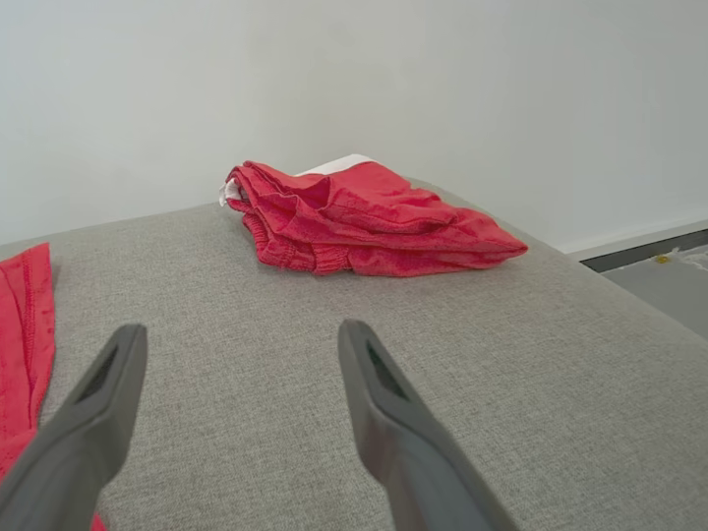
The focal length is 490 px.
distance the grey upholstered platform at pixel (514, 377) and the surface at (193, 50)
Measure in centimetres. Return JSON.
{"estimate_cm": 47.3}
distance the surface at (306, 160) and the surface at (192, 289)
Measure in centimetres. Return JSON.
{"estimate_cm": 37.1}
distance the surface at (85, 282) and the surface at (236, 326)
Measure in centimetres. Return JSON.
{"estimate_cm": 12.1}
distance the surface at (518, 198) and the surface at (506, 180)
Measure in centimetres. Return JSON.
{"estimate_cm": 4.2}
